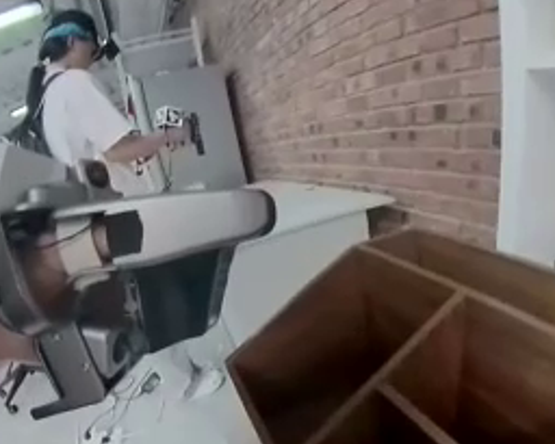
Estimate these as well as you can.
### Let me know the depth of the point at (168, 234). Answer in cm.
16.6cm

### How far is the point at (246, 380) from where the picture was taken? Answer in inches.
7.7in

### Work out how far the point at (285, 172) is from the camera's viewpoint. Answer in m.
1.843m

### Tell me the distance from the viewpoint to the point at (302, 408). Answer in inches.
8.3in

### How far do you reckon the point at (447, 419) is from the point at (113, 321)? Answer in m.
0.212m

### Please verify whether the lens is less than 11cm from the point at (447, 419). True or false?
False

